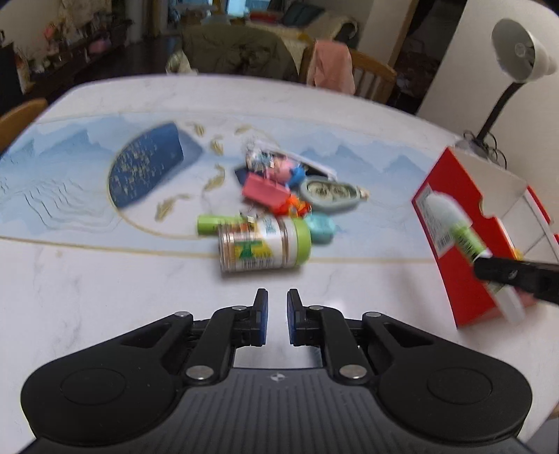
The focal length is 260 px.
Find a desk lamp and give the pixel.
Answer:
(523,48)

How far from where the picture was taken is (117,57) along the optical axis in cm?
250.9

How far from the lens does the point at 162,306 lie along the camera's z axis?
20.9 cm

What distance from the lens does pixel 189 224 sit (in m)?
0.267

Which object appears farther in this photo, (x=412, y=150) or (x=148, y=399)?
(x=412, y=150)

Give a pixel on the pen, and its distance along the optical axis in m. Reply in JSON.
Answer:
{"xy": [460, 227], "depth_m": 0.179}

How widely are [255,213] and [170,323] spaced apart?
0.688ft

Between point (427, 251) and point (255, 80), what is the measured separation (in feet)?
1.658

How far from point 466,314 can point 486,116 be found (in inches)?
35.09

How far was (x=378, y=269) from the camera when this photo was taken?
276 mm

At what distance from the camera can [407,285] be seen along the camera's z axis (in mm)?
269

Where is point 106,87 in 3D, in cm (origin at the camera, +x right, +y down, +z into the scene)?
(-39.5, -33.7, 44.2)

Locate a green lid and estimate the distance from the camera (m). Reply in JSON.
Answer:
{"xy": [302, 241], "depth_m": 0.228}

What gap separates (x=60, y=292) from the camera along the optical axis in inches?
7.40

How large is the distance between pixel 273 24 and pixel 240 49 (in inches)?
73.67

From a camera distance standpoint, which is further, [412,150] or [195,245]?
[412,150]

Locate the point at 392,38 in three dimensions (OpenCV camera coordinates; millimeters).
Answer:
(920, -1548, 1505)

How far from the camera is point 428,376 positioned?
0.168ft

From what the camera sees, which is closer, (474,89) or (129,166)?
(129,166)

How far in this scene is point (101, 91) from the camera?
43.1 centimetres
